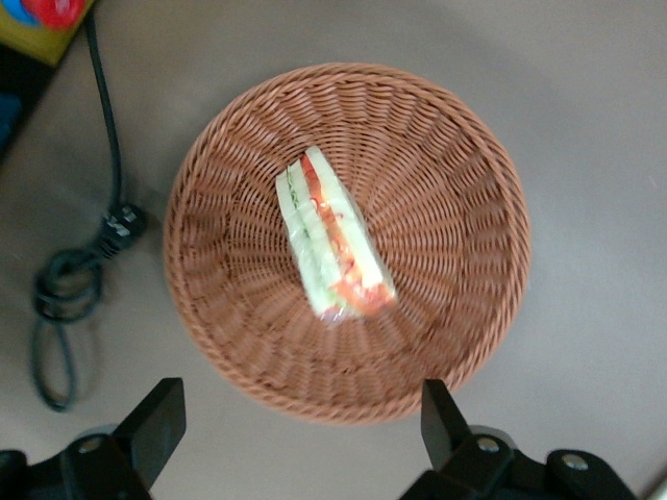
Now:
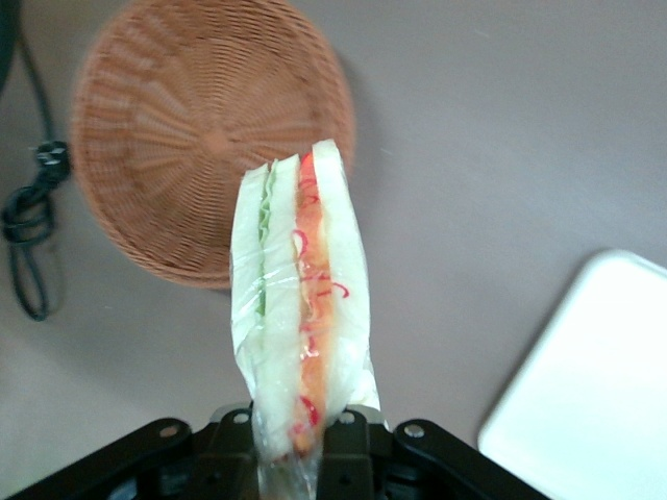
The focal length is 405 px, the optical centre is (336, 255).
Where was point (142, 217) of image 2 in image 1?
[234, 317]
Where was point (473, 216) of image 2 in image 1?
[607, 363]
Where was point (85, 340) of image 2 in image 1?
hidden
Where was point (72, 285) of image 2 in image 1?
[113, 374]
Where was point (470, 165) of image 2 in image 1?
[615, 311]
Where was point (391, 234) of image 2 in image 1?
[517, 370]
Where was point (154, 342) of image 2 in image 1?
[212, 451]
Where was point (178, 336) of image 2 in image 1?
[244, 448]
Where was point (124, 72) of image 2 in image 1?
[245, 146]
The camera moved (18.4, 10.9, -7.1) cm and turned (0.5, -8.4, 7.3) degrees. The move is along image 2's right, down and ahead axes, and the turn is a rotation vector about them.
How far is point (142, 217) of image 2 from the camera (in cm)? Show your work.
Same point in image 1: (234, 317)
Lens distortion: small
Without the rotation = (234, 317) rotated by (-0.5, 8.4, -7.3) degrees = (304, 328)
Disparity in x = 304 - 142 = 162 px
Pixels from centre = 304 - 336 = -32 px
Depth = (focal length * move right - pixels from centre * move ahead) / disparity = (405 * 18.4 - (-32) * (-7.1)) / 162 = (7452 - 227.2) / 162 = 7224.8 / 162 = 44.6 cm
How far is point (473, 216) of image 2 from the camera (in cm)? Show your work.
Same point in image 1: (607, 363)
Lens distortion: small
Without the rotation = (607, 363) rotated by (-0.5, 8.4, -7.3) degrees = (718, 337)
Disparity in x = 718 - 473 = 245 px
Pixels from centre = 718 - 336 = 382 px
Depth = (focal length * move right - pixels from centre * move ahead) / disparity = (405 * 18.4 - 382 * (-7.1)) / 245 = (7452 - (-2712.2)) / 245 = 10164.2 / 245 = 41.5 cm
